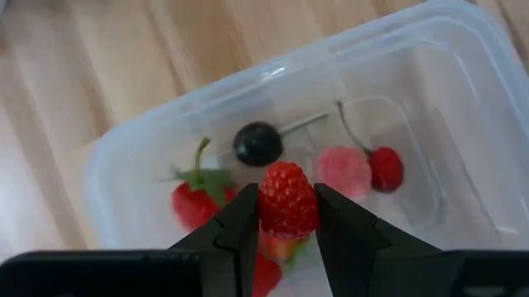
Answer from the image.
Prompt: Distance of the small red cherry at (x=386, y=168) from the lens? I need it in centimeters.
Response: 14.6 centimeters.

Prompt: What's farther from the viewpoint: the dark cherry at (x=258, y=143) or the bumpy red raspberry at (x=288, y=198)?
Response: The dark cherry.

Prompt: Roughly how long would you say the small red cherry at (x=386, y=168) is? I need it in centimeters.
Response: 2.5 centimeters.

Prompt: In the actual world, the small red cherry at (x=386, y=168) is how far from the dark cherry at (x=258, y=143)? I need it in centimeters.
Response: 7.1 centimeters.

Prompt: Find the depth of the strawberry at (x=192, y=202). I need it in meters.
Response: 0.139 meters.

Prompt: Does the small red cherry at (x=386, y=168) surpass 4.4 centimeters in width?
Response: No.

